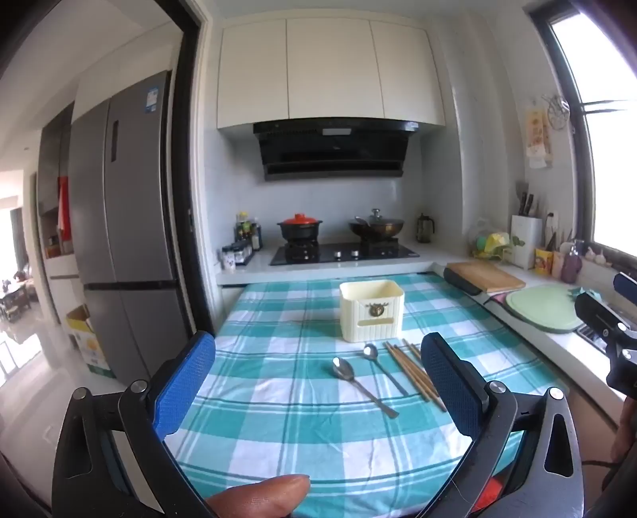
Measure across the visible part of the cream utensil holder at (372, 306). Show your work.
Real size ~ 16.2 cm
Edges: (340, 311), (403, 310)
Size in the image = sqrt((403 - 340)**2 + (311 - 310)**2) = 63 px
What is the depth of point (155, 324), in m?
1.052
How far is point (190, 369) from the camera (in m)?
0.086
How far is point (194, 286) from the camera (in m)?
0.992
